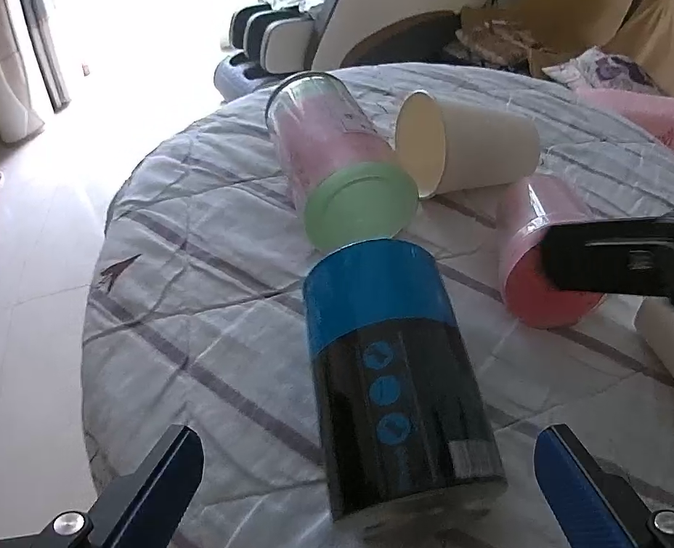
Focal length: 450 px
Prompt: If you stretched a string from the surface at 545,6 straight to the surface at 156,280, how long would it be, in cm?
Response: The real-world distance between the surface at 545,6 and the surface at 156,280 is approximately 203.4 centimetres.

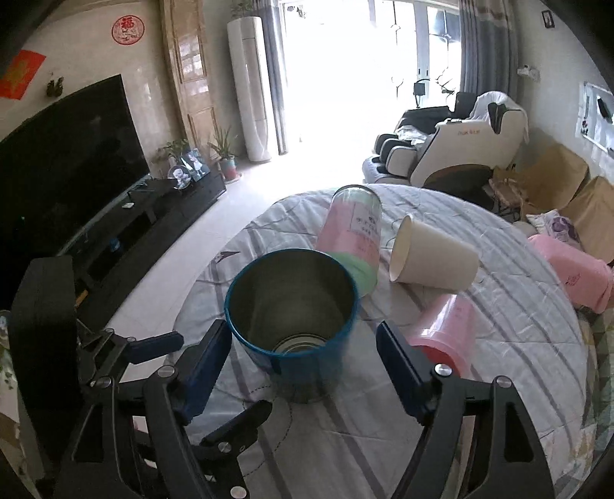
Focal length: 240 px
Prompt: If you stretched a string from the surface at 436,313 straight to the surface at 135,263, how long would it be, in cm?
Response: The real-world distance between the surface at 436,313 and the surface at 135,263 is approximately 149.4 centimetres.

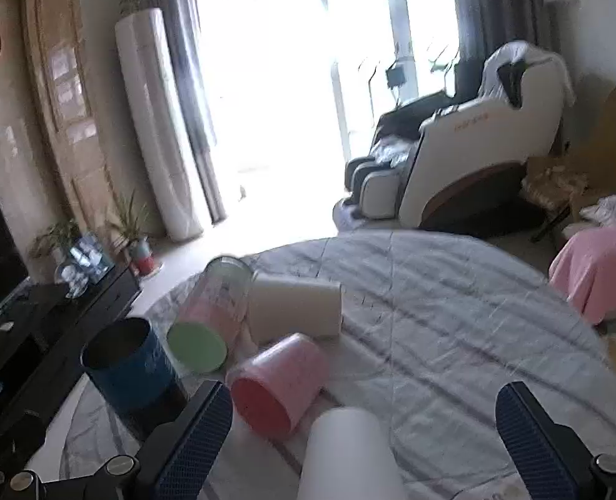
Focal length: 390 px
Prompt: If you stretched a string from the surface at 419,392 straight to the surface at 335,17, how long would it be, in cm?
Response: The real-world distance between the surface at 419,392 and the surface at 335,17 is approximately 280.6 centimetres.

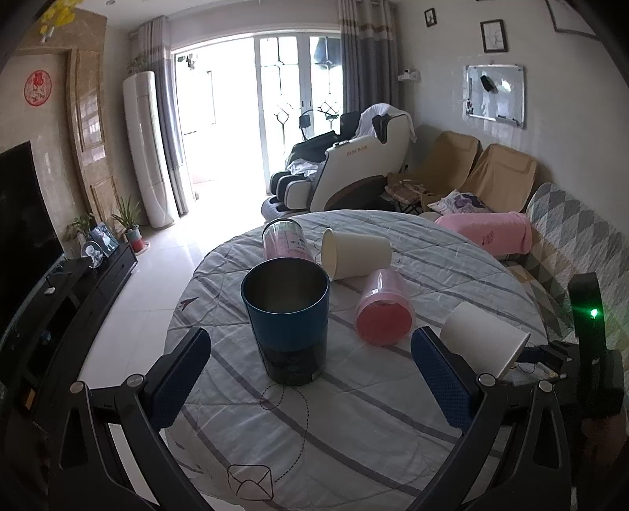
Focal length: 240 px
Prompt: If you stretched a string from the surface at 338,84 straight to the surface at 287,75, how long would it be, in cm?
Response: The real-world distance between the surface at 338,84 and the surface at 287,75 is approximately 58.5 centimetres.

